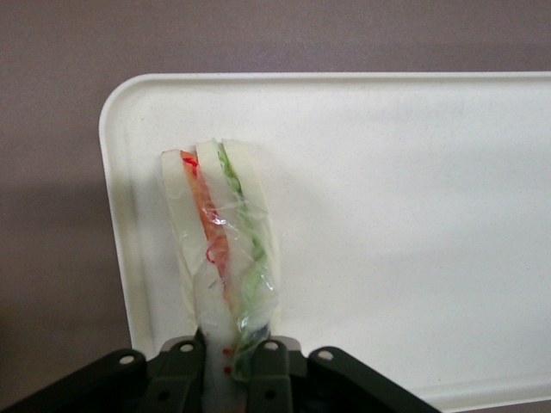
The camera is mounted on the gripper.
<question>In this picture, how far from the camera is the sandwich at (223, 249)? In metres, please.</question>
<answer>It's about 0.14 metres away.</answer>
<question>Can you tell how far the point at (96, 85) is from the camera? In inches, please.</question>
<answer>8 inches from the camera.</answer>
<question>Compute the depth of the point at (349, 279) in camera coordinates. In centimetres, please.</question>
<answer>Depth: 25 centimetres.</answer>
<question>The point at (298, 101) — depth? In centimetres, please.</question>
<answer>21 centimetres from the camera.</answer>
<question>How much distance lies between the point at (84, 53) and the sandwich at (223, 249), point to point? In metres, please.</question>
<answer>It's about 0.15 metres.</answer>
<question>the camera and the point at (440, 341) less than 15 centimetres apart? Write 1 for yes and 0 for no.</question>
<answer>0</answer>
